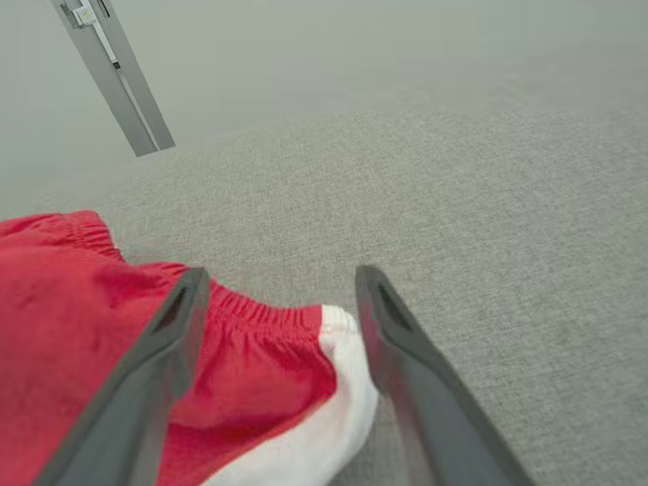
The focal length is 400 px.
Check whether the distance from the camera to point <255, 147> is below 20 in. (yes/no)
Yes
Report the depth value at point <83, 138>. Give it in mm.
663 mm
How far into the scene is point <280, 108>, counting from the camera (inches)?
27.3 in
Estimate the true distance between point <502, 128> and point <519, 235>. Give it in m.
0.110 m
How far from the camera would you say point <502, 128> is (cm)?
28.8 cm
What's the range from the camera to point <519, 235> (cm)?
20.9 cm
